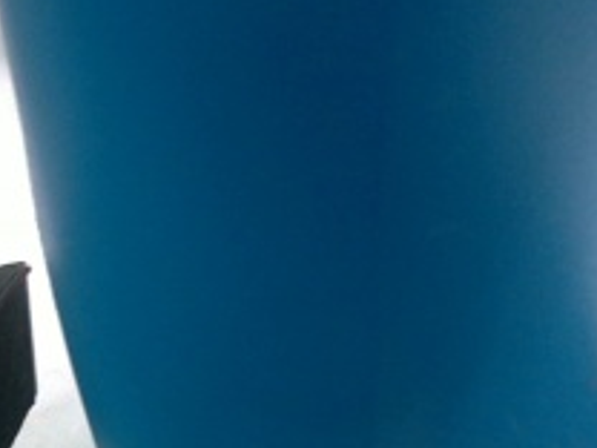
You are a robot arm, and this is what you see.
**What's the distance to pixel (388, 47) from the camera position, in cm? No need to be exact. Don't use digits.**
Four centimetres.

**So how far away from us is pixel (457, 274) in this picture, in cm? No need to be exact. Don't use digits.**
Five centimetres.

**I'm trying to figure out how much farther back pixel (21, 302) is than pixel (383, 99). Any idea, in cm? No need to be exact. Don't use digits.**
Five centimetres.

